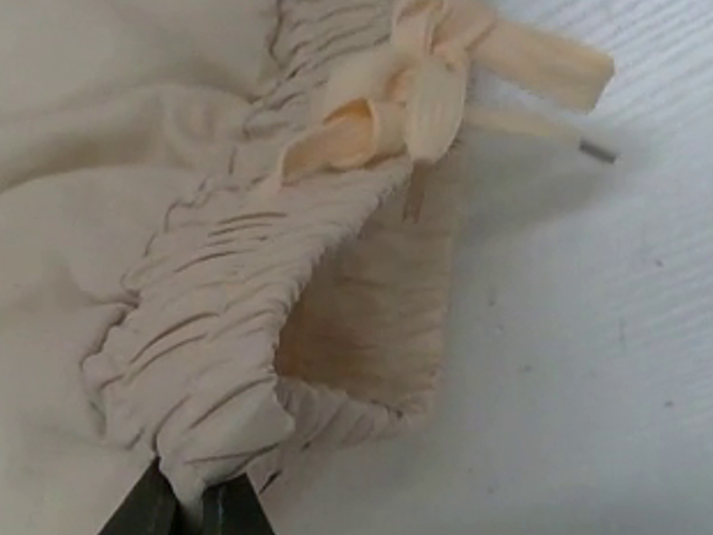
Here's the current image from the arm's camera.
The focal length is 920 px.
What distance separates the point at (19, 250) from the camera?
29.4 centimeters

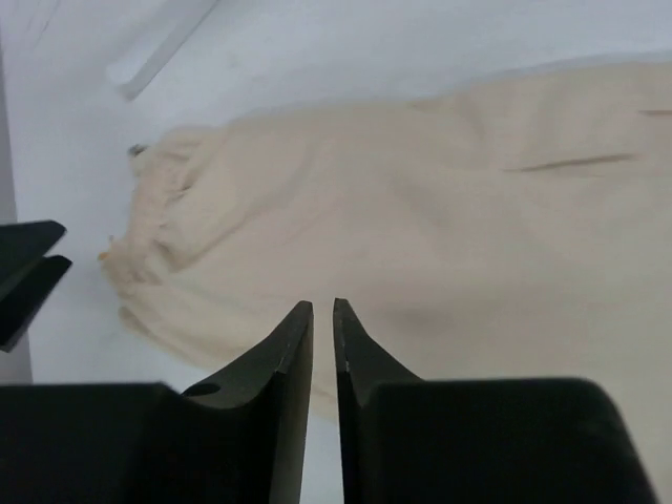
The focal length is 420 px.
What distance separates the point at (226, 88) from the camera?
38.9 centimeters

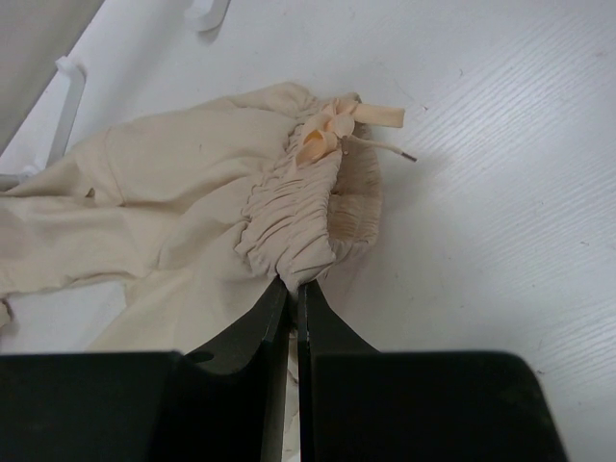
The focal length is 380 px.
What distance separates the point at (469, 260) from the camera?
30.8 centimeters

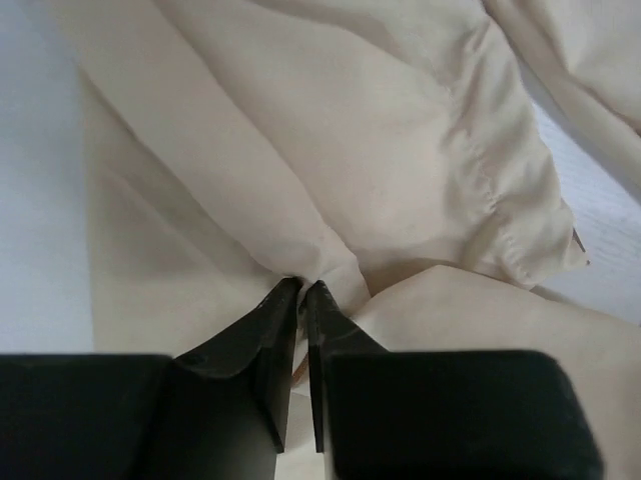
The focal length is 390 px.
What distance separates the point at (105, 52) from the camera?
12.4 centimeters

